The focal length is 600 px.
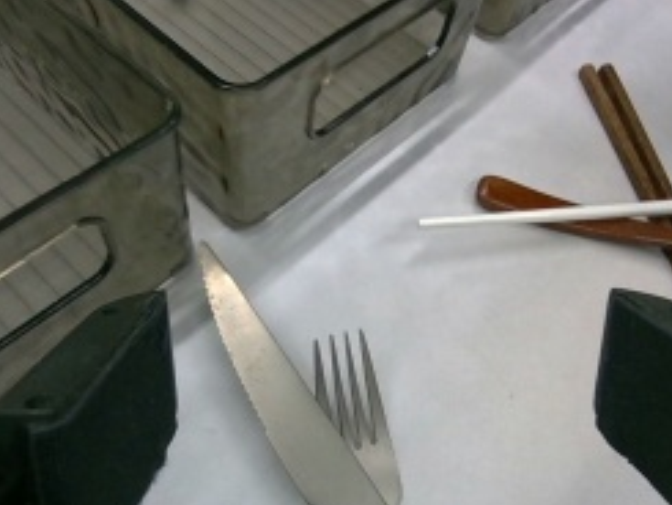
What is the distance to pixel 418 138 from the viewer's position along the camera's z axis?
281mm

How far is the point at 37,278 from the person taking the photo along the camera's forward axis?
22.0 cm

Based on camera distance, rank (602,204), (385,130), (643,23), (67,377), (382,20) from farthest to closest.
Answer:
(643,23), (385,130), (602,204), (382,20), (67,377)

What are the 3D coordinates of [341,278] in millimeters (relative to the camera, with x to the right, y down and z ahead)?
(2, 11, 237)

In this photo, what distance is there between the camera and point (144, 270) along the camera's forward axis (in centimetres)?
20.6

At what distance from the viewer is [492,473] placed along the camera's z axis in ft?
0.663

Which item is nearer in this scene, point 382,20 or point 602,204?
point 382,20

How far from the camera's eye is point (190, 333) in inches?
8.57

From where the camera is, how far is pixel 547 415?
0.215 m

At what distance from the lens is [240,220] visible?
0.238 m

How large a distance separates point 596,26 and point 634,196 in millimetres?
121

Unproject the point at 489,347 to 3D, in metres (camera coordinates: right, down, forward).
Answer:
(0.059, 0.037, 0.228)

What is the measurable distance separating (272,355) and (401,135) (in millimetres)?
132

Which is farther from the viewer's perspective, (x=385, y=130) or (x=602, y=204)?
(x=385, y=130)

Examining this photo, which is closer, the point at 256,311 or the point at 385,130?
the point at 256,311

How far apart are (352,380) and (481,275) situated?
7.3 centimetres

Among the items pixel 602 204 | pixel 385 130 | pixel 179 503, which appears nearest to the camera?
pixel 179 503

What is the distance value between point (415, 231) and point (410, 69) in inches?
2.72

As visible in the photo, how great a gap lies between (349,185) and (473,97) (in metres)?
0.087

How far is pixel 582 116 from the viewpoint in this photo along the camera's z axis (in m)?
0.302

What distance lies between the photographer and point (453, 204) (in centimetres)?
26.2

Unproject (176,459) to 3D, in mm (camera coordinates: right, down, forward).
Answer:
(-53, 69, 193)

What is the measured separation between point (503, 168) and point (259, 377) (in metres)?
0.155
